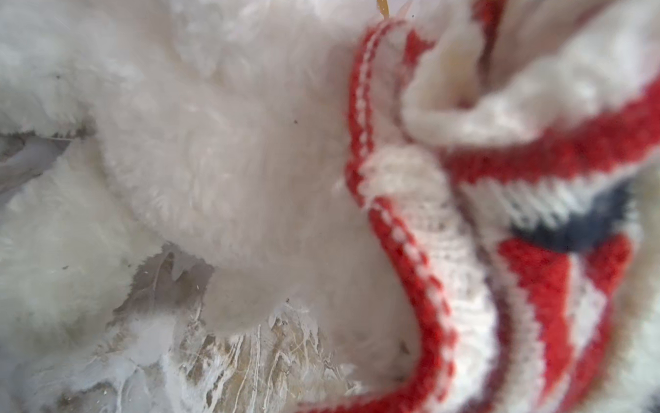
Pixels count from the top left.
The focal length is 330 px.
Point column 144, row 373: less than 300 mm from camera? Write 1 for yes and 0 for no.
1
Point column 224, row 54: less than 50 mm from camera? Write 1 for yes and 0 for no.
0
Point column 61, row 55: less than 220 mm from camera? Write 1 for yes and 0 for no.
1
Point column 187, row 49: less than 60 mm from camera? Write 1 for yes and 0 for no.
0
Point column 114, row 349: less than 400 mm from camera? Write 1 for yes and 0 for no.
1
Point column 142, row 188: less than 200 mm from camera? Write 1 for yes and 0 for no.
1
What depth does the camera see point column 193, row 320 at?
221 mm.
